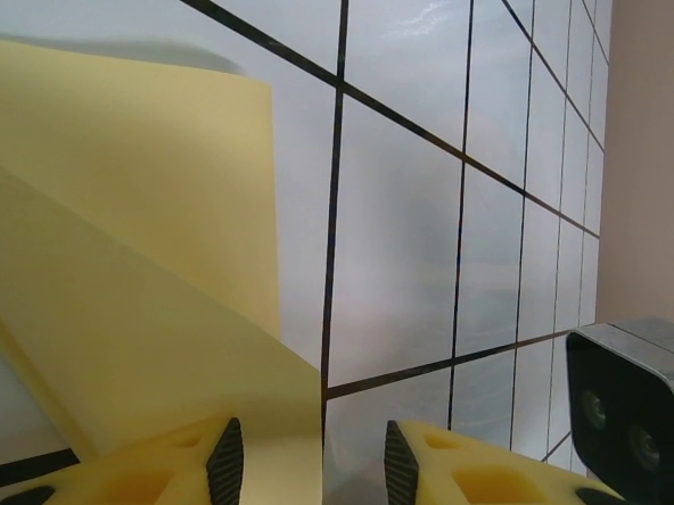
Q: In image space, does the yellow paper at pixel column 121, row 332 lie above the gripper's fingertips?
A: Yes.
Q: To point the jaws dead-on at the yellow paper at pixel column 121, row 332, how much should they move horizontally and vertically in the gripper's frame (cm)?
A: 3.9 centimetres left; 2.1 centimetres up.
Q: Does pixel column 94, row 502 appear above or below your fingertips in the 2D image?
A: Below.
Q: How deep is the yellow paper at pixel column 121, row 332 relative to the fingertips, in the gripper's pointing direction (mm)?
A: 7 millimetres.
